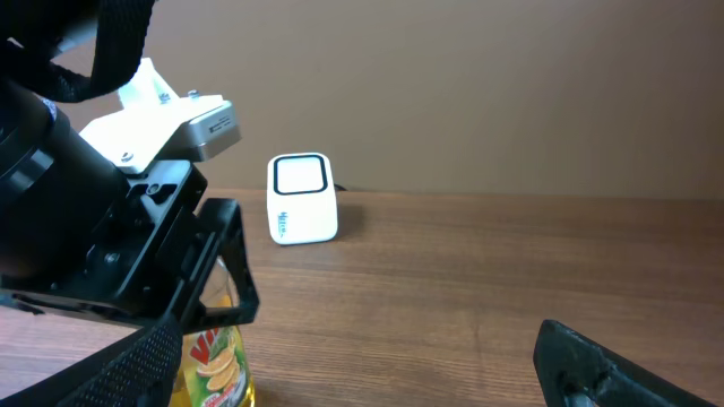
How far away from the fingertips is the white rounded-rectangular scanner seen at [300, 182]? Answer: 42.1 cm
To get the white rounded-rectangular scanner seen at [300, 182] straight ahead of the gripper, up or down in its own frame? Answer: down
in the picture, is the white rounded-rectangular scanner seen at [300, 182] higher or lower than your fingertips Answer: higher
